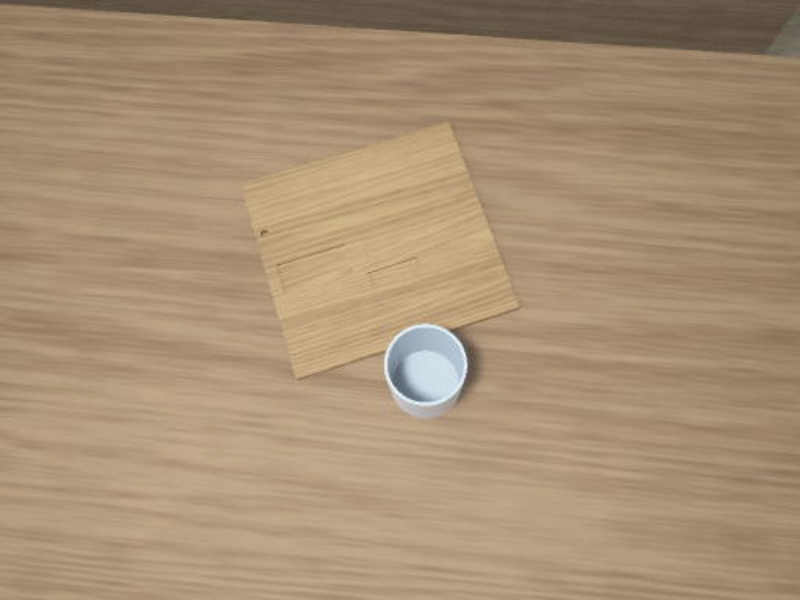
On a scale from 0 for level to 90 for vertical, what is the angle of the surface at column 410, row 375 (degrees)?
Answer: 0
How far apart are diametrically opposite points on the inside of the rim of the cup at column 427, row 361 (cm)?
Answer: 5.8
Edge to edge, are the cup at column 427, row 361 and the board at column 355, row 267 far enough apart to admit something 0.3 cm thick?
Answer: Yep.
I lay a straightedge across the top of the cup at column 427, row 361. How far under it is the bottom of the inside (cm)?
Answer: 7.6
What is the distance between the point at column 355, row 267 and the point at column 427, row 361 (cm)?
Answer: 10.5
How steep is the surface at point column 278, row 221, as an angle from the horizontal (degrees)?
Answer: 0
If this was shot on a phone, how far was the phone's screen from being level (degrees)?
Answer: 17
